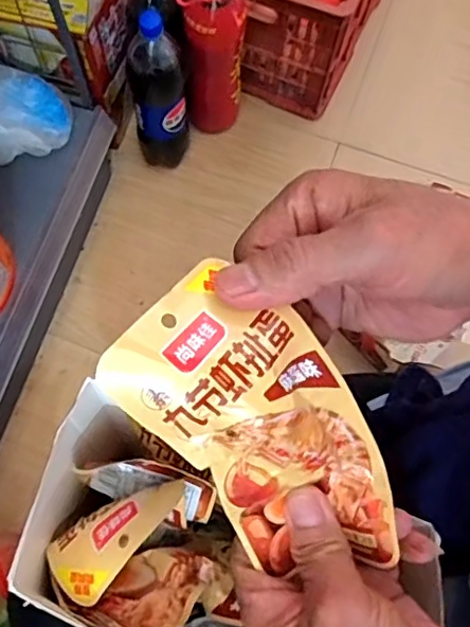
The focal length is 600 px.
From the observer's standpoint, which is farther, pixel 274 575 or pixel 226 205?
pixel 226 205

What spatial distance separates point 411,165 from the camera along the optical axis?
106.1 centimetres

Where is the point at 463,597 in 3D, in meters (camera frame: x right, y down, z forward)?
(0.136, 0.169, 0.373)

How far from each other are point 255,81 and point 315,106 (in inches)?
4.61

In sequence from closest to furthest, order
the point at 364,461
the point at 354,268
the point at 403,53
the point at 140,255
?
1. the point at 354,268
2. the point at 364,461
3. the point at 140,255
4. the point at 403,53

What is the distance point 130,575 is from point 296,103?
93.4 cm

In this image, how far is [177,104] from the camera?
897 mm

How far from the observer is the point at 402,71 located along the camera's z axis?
109.7cm

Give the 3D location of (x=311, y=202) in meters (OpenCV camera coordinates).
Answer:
(0.030, -0.044, 0.236)

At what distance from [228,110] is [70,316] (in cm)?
43.7

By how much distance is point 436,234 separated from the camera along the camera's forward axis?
0.224 metres

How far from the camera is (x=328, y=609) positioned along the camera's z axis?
0.232 metres

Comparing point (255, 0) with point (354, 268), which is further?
point (255, 0)

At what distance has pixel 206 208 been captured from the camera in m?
1.004

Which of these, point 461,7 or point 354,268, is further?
point 461,7

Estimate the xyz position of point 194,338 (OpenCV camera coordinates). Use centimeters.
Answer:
(-1.5, 0.9, 21.5)

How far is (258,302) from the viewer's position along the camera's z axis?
0.732 feet

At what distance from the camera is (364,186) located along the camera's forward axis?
0.778 ft

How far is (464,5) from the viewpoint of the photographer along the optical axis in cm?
113.9

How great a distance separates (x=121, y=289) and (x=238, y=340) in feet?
2.470

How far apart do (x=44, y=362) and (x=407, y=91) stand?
2.604ft

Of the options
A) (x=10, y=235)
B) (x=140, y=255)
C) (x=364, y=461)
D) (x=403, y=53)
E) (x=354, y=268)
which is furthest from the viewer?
(x=403, y=53)

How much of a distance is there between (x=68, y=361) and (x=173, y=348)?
73.4cm
